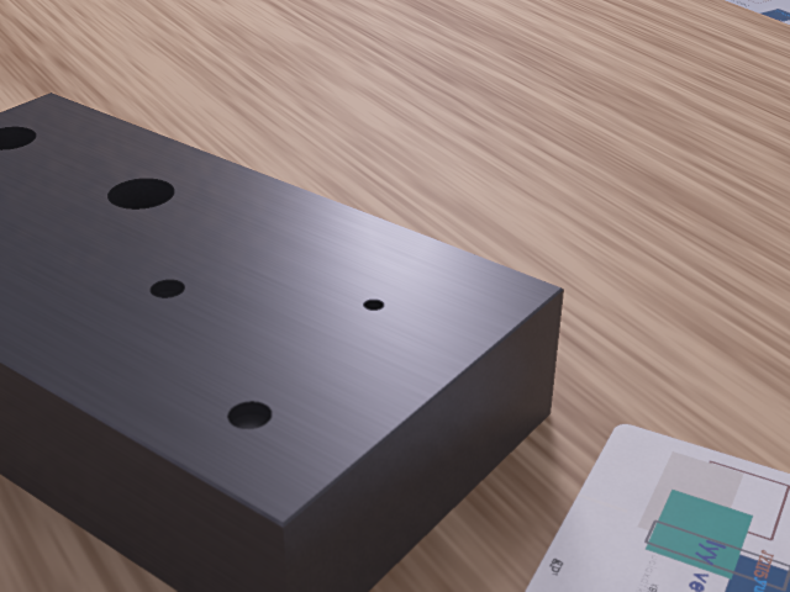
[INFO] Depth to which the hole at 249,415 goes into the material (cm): 0.3
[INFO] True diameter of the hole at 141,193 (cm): 1.7
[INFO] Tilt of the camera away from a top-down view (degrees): 57
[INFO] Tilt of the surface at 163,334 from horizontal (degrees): 0
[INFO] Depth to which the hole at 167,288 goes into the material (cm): 0.3
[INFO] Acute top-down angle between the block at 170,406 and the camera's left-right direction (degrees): 37
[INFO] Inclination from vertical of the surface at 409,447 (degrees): 0
